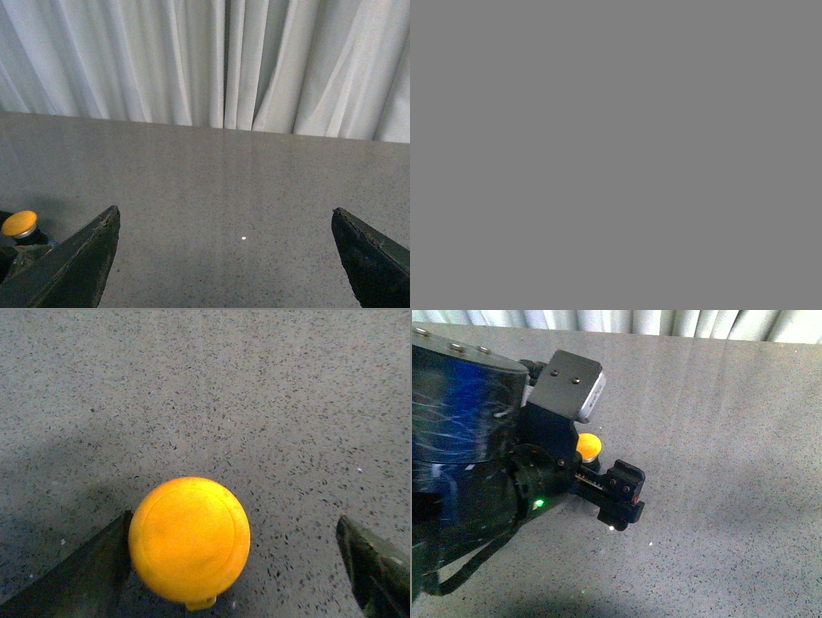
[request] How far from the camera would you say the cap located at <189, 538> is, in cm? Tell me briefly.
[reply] Seen from the camera, the cap located at <189, 538> lies at a depth of 8.2 centimeters.
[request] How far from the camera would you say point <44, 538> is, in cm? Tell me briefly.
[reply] Seen from the camera, point <44, 538> lies at a depth of 15.1 centimeters.
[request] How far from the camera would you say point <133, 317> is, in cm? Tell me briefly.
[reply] Seen from the camera, point <133, 317> lies at a depth of 24.6 centimeters.
